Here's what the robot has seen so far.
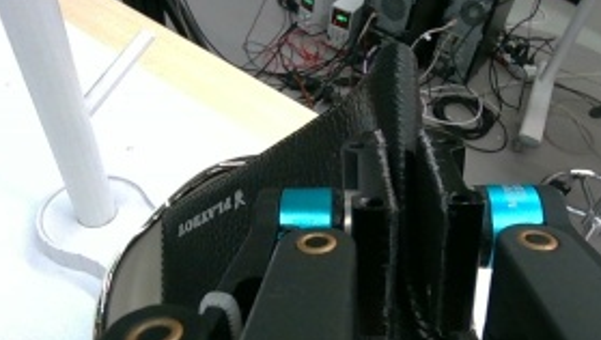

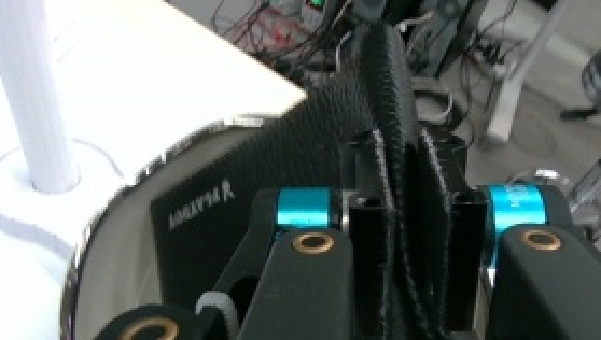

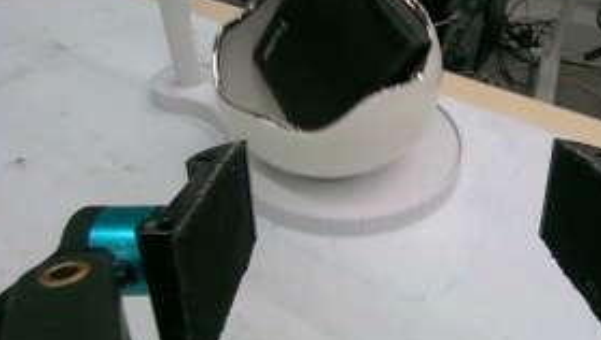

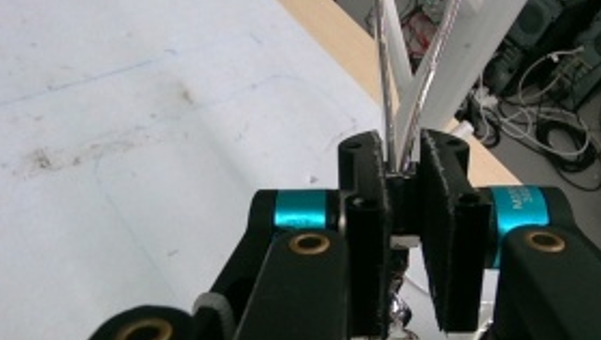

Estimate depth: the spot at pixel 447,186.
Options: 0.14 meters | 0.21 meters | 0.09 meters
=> 0.09 meters
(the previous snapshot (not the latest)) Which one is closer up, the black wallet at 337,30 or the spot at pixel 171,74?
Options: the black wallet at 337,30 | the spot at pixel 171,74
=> the black wallet at 337,30
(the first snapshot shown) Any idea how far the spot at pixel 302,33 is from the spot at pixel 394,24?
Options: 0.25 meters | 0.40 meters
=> 0.40 meters
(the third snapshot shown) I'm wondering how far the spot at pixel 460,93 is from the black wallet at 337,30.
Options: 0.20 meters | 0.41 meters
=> 0.20 meters
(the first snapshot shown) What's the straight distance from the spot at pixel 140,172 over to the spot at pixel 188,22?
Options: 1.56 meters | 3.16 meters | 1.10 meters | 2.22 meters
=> 1.10 meters
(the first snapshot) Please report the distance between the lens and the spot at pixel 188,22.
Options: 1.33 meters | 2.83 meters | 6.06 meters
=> 1.33 meters
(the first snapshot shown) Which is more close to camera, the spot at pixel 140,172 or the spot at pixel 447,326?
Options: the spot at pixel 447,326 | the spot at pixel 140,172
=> the spot at pixel 447,326
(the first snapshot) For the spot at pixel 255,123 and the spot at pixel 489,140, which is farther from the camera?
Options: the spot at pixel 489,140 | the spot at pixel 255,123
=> the spot at pixel 489,140
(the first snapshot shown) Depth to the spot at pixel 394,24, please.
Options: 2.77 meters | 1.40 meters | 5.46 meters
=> 1.40 meters
